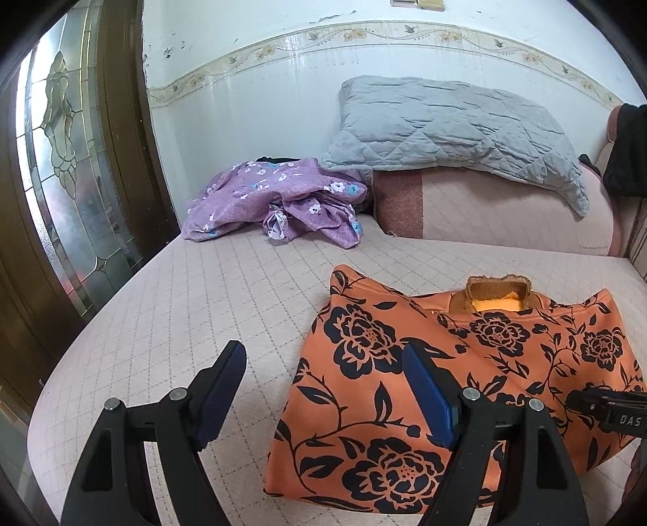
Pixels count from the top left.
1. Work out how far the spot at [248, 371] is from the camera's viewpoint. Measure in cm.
24.8 centimeters
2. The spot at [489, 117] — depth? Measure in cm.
33.6 centimeters
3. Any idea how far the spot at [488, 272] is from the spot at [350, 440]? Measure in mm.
353 millimeters
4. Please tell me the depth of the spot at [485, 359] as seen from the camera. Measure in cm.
18.2 centimeters
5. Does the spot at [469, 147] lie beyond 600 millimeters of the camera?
no
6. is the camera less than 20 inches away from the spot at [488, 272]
yes
